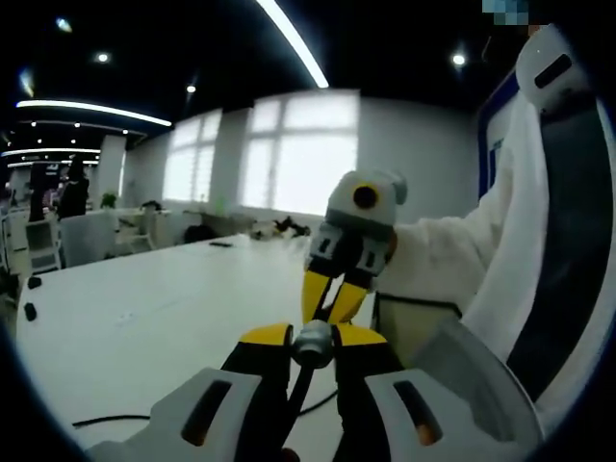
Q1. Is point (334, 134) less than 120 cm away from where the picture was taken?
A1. no

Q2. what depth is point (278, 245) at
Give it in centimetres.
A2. Estimated at 154.1 cm.

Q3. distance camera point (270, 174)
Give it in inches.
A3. Roughly 104.7 in from the viewpoint.

